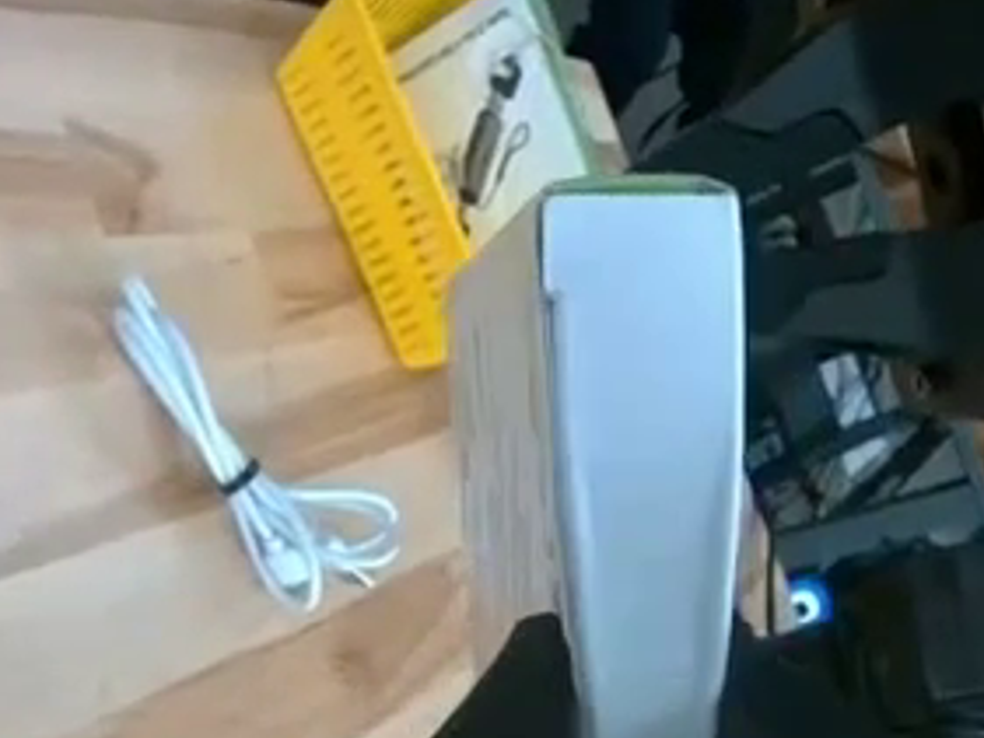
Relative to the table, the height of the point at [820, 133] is twenty-three centimetres.
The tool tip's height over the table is twenty-two centimetres.
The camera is twenty-seven centimetres above the table.
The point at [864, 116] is twenty-four centimetres above the table.
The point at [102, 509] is zero centimetres above the table.
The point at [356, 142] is three centimetres above the table.
